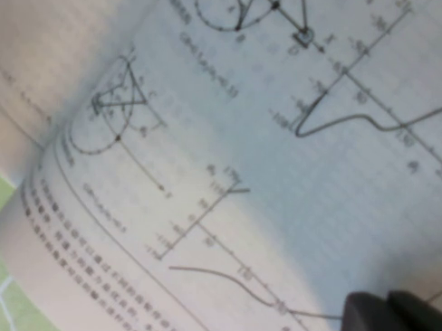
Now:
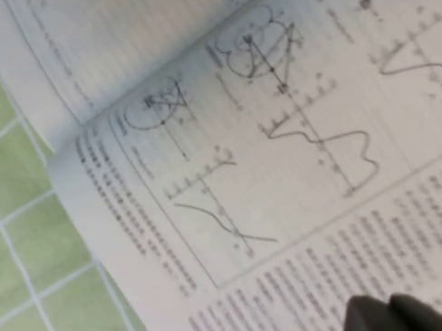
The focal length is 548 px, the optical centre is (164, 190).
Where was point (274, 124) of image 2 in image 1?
[303, 109]
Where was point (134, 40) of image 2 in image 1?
[76, 6]
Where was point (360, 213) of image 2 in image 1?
out of view
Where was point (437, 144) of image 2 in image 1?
out of view
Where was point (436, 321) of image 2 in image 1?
on the gripper
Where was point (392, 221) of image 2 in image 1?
out of view
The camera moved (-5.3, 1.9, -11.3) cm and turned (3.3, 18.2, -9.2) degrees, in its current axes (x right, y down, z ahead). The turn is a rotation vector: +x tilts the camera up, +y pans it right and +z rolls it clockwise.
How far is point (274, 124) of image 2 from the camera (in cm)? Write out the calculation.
Match in image 1: (303, 109)
Lens distortion: small
Without the rotation = (303, 109) rotated by (-3.3, -18.2, 9.2) degrees = (135, 152)
Parallax in x = 135 − 274 = -139 px
Pixels from centre = 135 − 164 = -29 px
Depth = (focal length × move right − pixels from centre × move ahead) / parallax = (548 × (-5.3) − (-29) × (-11.3)) / (-139) = (-2904.4 − 327.7) / (-139) = -3232.1 / (-139) = 23.3 cm
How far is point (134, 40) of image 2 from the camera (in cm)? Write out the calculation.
Match in image 1: (76, 6)
Lens distortion: small
Without the rotation = (76, 6) rotated by (-3.3, -18.2, 9.2) degrees = (-82, -3)
Parallax in x = -82 − 134 = -216 px
Pixels from centre = -82 − 164 = -246 px
Depth = (focal length × move right − pixels from centre × move ahead) / parallax = (548 × (-5.3) − (-246) × (-11.3)) / (-216) = (-2904.4 − 2779.8) / (-216) = -5684.2 / (-216) = 26.3 cm
